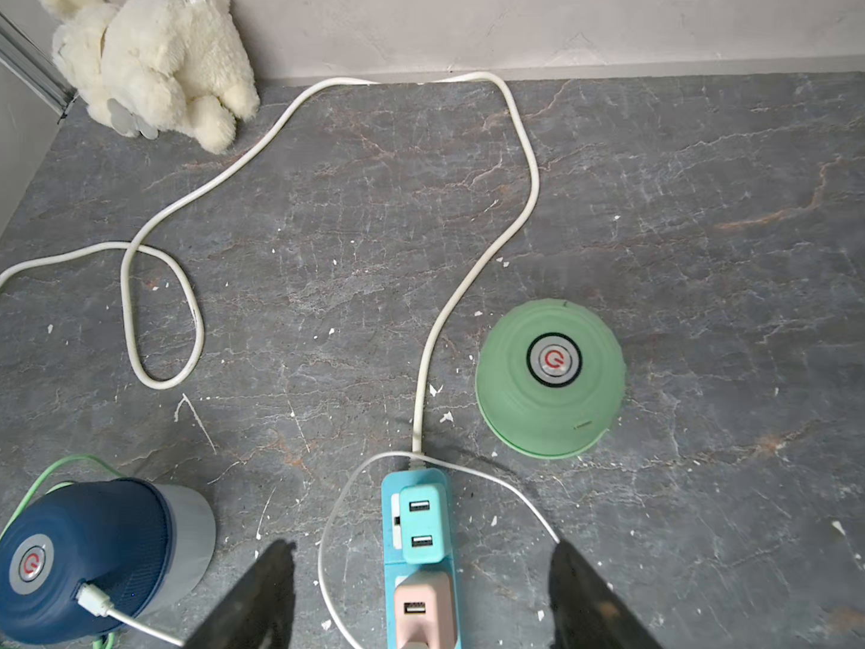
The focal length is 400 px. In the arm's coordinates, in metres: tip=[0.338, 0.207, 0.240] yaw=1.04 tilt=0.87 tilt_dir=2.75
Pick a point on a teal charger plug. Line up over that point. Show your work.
Teal charger plug: pixel (424, 524)
Where the gripper would land: (478, 526)
Offset right in the picture ~ -0.028 m
Offset up in the picture ~ 0.004 m
Picture right, in the arm's axes = (cos(yaw), sin(yaw)) = (cos(1.04), sin(1.04)) = (0.506, 0.862)
Picture up, in the arm's axes = (-sin(yaw), cos(yaw)) = (-0.862, 0.506)
Move = offset right * picture right + offset up * picture up = -0.028 * (0.506, 0.862) + 0.004 * (-0.862, 0.506) = (-0.018, -0.022) m
Target = tip + move = (0.338, 0.207) + (-0.018, -0.022) = (0.320, 0.185) m
Length of the move = sqrt((-0.018)**2 + (-0.022)**2) = 0.028 m
Lined up before moving (within 0.02 m)? 0.028 >= 0.02, so no
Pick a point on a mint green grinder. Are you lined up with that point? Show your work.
Mint green grinder: pixel (551, 364)
Where the gripper would land: (478, 526)
Offset right in the picture ~ 0.049 m
Offset up in the picture ~ 0.079 m
Picture right, in the arm's axes = (cos(yaw), sin(yaw)) = (cos(1.04), sin(1.04)) = (0.506, 0.862)
Picture up, in the arm's axes = (-sin(yaw), cos(yaw)) = (-0.862, 0.506)
Move = offset right * picture right + offset up * picture up = 0.049 * (0.506, 0.862) + 0.079 * (-0.862, 0.506) = (-0.043, 0.082) m
Target = tip + move = (0.338, 0.207) + (-0.043, 0.082) = (0.295, 0.289) m
Length of the move = sqrt((-0.043)**2 + 0.082**2) = 0.093 m
Lined up (within 0.02 m)? 0.093 >= 0.02, so no
